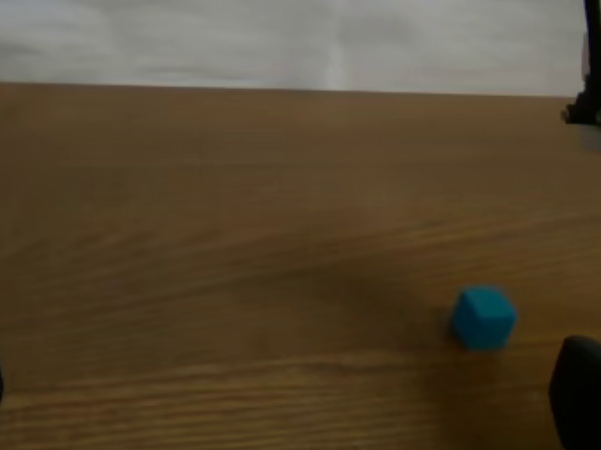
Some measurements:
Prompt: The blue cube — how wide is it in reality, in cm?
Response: 3.6

